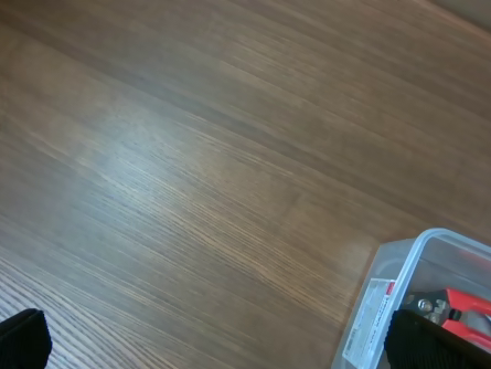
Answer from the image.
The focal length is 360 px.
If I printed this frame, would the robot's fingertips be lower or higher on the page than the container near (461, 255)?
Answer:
Lower
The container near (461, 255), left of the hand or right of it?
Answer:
Right
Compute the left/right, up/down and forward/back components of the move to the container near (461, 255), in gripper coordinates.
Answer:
Right: 20.2 cm, down: 10.1 cm and forward: 17.7 cm
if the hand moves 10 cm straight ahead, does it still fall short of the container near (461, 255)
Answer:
Yes
